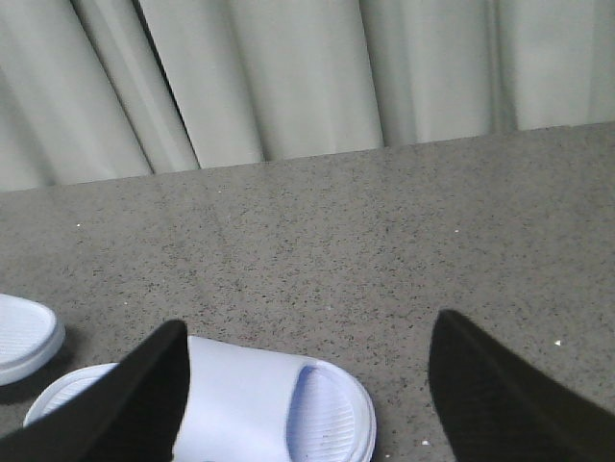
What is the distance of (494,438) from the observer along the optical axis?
0.268 feet

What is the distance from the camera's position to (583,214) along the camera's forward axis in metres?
0.436

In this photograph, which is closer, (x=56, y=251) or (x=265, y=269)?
(x=265, y=269)

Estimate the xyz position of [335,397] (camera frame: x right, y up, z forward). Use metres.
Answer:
(0.016, -0.113, 0.302)

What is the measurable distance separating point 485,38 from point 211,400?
0.494 meters

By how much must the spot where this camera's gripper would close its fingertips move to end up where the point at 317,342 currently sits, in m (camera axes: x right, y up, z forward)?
(0.004, -0.063, 0.251)

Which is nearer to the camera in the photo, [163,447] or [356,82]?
[163,447]

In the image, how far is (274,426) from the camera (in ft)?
0.882

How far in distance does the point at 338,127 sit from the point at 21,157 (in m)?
0.478

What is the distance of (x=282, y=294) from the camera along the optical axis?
1.383ft

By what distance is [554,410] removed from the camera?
0.234 ft

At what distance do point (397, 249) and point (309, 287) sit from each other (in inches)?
3.57

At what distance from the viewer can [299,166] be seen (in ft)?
2.053

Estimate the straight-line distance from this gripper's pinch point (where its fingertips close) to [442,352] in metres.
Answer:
0.031

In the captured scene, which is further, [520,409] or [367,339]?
[367,339]

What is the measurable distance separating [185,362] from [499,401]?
2.58 inches

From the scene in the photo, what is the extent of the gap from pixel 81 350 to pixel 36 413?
0.082 metres

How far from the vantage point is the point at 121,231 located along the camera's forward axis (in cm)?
57.0

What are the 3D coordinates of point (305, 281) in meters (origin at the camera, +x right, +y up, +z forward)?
(-0.005, -0.055, 0.429)

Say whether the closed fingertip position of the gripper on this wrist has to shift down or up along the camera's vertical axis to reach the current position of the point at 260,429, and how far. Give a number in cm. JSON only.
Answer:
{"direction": "down", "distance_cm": 8.6}

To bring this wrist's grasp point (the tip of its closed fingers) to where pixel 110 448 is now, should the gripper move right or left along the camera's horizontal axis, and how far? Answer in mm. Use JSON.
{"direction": "left", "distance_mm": 30}

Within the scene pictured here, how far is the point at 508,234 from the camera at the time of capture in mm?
431

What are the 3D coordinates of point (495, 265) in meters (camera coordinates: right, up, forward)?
(0.157, -0.038, 0.402)

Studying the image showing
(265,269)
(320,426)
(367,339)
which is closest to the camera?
(320,426)

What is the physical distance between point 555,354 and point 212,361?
228 millimetres

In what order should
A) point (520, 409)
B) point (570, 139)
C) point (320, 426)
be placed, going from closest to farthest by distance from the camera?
point (520, 409), point (320, 426), point (570, 139)

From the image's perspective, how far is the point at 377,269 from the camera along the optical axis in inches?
16.71
